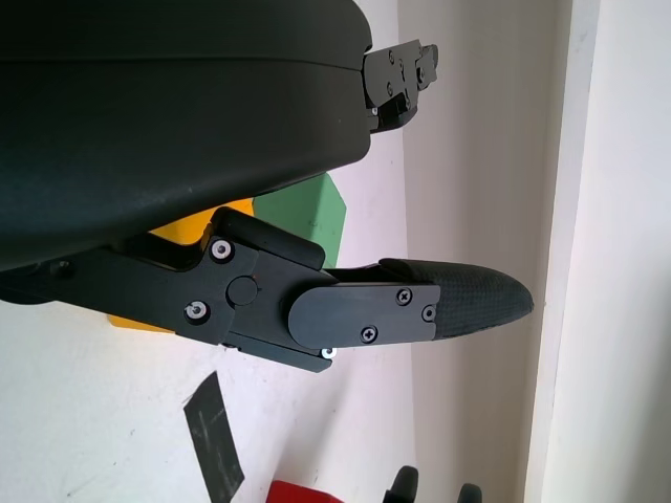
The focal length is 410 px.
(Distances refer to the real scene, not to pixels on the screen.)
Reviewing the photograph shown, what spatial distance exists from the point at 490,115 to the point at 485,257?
0.624 ft

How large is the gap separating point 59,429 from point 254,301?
0.109 m

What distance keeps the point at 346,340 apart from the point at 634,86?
513 millimetres

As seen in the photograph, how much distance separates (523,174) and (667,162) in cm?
14.6

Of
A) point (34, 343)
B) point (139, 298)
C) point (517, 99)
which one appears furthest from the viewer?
point (517, 99)

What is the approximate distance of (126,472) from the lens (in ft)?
0.534

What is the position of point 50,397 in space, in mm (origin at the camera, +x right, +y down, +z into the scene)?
(-93, 49, 134)

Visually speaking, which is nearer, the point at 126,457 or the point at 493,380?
the point at 126,457

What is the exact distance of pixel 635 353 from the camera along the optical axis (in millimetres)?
540

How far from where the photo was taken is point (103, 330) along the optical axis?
150 mm

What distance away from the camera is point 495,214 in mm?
550

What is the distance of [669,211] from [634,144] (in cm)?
9.0

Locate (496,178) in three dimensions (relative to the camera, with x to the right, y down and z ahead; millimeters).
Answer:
(210, -90, 533)

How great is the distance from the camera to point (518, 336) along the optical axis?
59.3 centimetres

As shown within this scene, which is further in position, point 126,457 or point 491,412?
point 491,412

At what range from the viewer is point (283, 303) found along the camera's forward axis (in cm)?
8.1

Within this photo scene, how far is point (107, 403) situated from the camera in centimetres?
15.3

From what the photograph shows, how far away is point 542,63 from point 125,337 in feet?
1.672

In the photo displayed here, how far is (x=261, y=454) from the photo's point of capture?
25.8 centimetres

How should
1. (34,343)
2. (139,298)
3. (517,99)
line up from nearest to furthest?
(139,298)
(34,343)
(517,99)

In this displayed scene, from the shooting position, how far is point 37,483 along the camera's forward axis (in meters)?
0.131

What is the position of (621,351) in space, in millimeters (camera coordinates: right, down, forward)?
(383, 139, 545)
